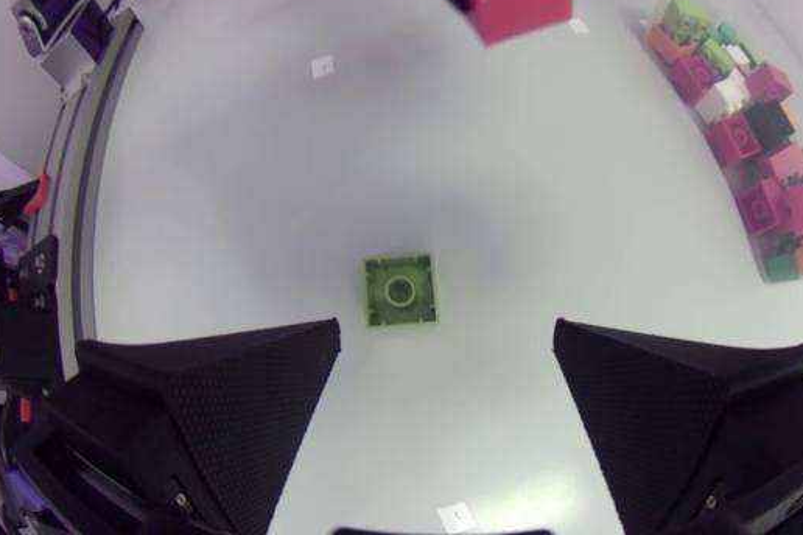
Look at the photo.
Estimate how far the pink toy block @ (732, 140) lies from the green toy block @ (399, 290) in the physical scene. Roughly 0.239 metres.
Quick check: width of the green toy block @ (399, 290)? It's about 0.030 metres across.
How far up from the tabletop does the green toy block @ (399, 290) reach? It's 0.022 metres tall.
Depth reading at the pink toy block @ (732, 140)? The camera is 0.182 metres from the pink toy block @ (732, 140).
